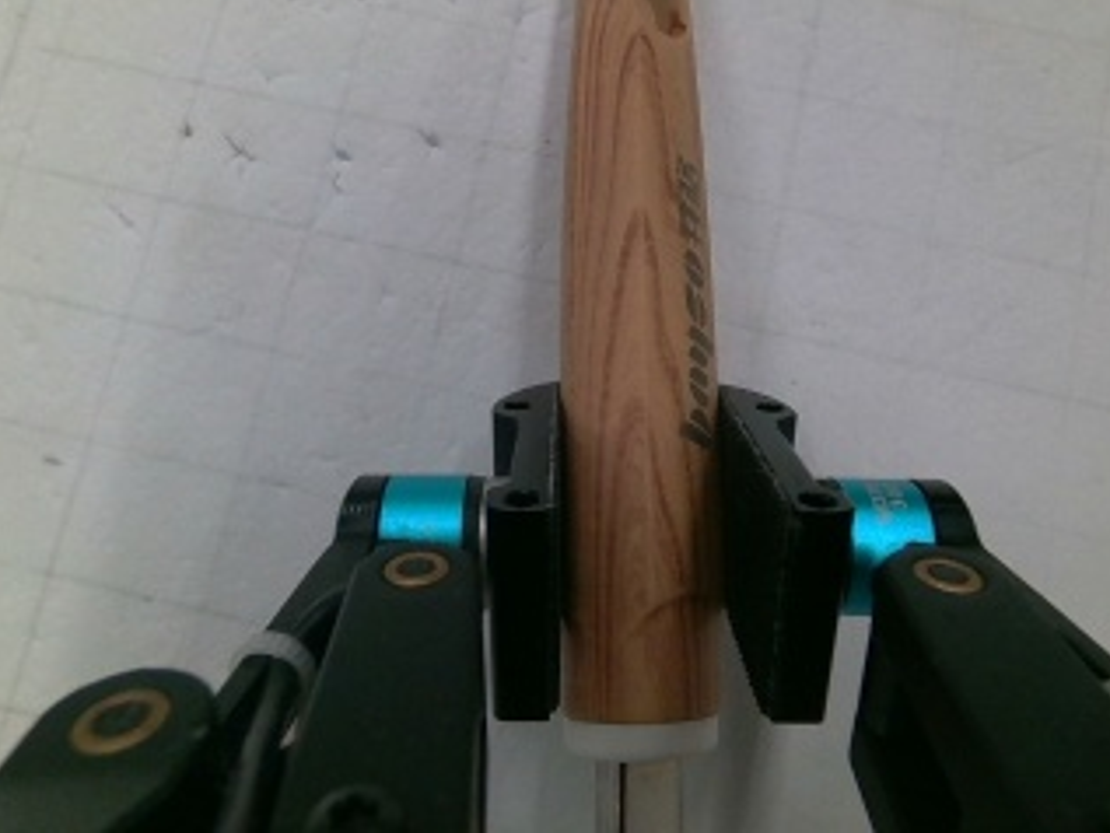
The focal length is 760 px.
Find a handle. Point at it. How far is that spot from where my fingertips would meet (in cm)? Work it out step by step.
Where the fingertips would meet: pixel (629, 463), depth: about 11.4 cm
Handle: pixel (635, 309), depth: about 8.3 cm
Ahead = object depth - fingertip depth = 8.3 - 11.4 = -3.1 cm
Right of the fingertips: about -0.2 cm
Down from the fingertips: about -1.9 cm
Distance = sqrt(ahead^2 + right^2 + down^2) = sqrt((-3.1)^2 + (-0.2)^2 + (-1.9)^2) = 3.6 cm
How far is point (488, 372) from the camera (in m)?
0.113
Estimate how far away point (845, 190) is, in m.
0.118
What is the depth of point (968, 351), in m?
0.115
